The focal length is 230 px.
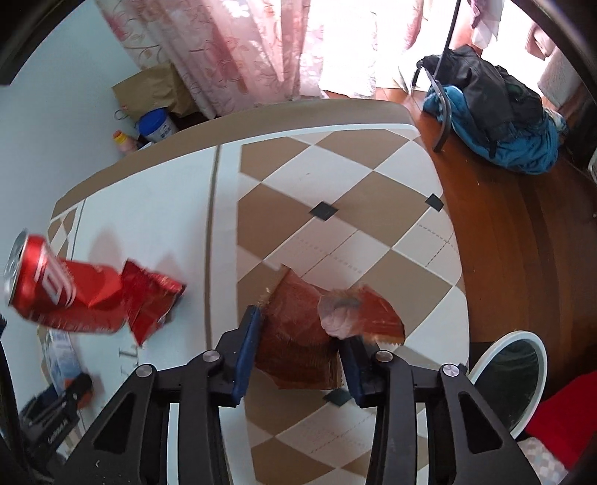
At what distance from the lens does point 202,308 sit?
140 millimetres

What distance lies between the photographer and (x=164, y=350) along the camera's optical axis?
13.6 centimetres

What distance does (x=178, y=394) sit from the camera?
61 millimetres

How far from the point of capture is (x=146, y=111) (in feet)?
2.045

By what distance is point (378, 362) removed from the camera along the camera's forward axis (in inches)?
2.86

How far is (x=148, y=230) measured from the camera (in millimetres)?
165

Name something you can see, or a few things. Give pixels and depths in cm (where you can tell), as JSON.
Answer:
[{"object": "torn brown-red snack packet", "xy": [299, 335], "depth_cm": 10.0}, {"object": "white-rimmed bin", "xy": [511, 377]}]

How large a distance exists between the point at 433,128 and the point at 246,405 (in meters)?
0.922

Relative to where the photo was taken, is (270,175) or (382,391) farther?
(270,175)

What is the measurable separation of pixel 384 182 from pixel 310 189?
0.168ft

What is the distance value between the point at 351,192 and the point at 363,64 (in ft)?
2.299

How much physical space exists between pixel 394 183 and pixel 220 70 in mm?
612

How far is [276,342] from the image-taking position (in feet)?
0.332

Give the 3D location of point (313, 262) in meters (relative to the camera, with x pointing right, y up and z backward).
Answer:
(0.010, -0.005, -0.137)

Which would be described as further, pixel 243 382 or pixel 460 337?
pixel 460 337

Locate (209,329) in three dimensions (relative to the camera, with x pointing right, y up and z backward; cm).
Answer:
(-5.6, -4.9, -13.6)

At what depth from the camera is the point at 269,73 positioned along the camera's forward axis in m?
0.545

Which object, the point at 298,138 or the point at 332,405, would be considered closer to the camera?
the point at 332,405
